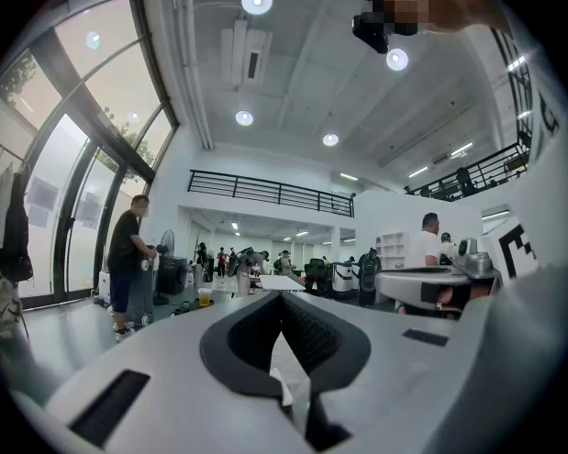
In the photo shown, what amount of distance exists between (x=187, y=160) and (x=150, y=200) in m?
1.92

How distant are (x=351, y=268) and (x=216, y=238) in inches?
254.40

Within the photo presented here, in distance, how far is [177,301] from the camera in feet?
7.48

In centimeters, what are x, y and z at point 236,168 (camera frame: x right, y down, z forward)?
(-171.2, -212.1, 460.3)

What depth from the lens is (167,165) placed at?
2.77m

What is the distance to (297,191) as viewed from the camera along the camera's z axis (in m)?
5.00

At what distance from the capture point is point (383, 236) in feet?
12.29

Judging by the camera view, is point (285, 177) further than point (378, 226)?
Yes

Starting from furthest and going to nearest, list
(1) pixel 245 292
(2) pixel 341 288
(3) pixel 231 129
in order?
(3) pixel 231 129 → (2) pixel 341 288 → (1) pixel 245 292

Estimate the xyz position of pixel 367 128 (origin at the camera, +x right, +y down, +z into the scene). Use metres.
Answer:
(3.521, -4.089, 4.579)

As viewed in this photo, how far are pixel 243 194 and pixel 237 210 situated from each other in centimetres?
63.6

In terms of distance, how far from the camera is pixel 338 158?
5.79 meters

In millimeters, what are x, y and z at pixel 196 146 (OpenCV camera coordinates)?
(-3095, -2886, 4012)

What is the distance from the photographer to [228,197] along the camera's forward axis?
420.8cm

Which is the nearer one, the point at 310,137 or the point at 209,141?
the point at 209,141

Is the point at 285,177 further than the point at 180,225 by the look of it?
Yes

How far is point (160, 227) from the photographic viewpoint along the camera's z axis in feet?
9.29

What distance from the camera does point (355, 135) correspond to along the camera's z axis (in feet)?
16.47

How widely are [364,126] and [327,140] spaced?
215.3 centimetres

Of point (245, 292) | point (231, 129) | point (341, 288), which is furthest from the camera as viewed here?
point (231, 129)

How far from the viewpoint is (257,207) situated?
441.5 cm

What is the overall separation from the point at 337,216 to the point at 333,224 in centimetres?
35.5

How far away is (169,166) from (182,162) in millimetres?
691
